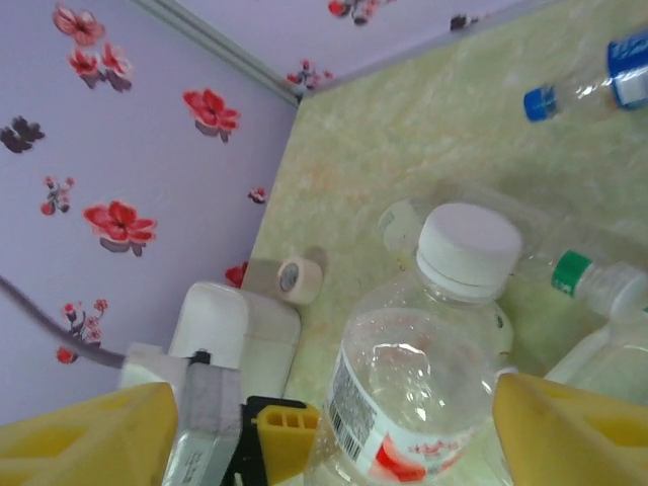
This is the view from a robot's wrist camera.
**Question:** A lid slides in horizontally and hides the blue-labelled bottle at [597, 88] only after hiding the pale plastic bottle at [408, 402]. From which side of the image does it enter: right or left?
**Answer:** Left.

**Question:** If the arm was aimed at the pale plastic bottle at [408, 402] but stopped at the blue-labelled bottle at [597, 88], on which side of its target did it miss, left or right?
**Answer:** Right.

